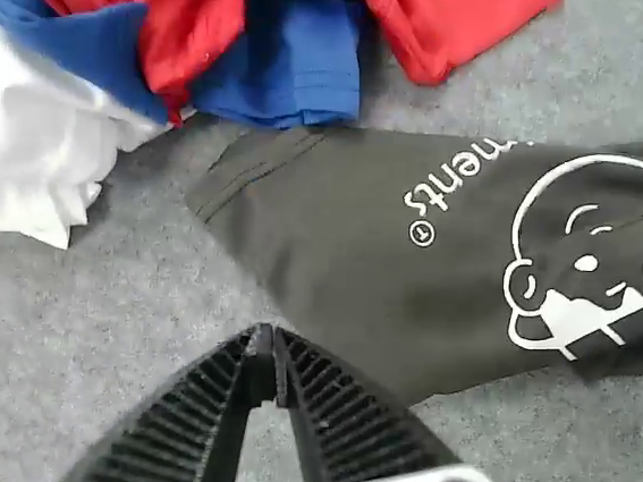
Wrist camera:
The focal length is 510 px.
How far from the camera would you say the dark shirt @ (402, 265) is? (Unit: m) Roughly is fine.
0.26 m

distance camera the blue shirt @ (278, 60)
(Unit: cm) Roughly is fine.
27 cm

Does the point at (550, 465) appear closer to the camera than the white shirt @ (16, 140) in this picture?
no

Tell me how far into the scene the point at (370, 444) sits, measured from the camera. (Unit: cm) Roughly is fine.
9 cm

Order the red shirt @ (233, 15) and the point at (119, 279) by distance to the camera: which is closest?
the red shirt @ (233, 15)

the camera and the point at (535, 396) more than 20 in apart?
no

